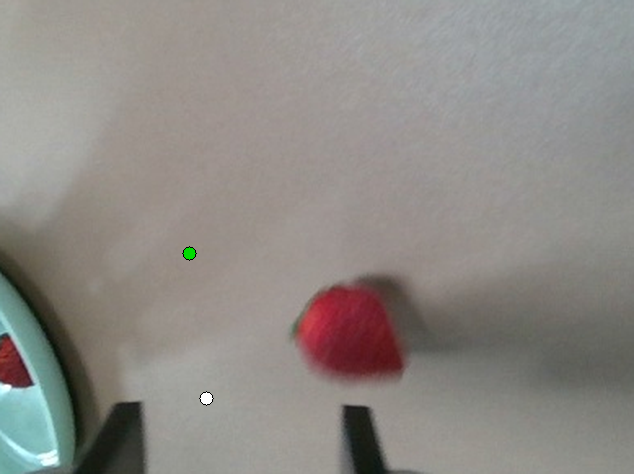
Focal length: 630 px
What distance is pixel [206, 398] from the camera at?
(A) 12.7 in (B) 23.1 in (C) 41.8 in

A

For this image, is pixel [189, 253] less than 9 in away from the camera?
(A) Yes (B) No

B

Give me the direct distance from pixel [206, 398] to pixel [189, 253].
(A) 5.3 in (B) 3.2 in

B

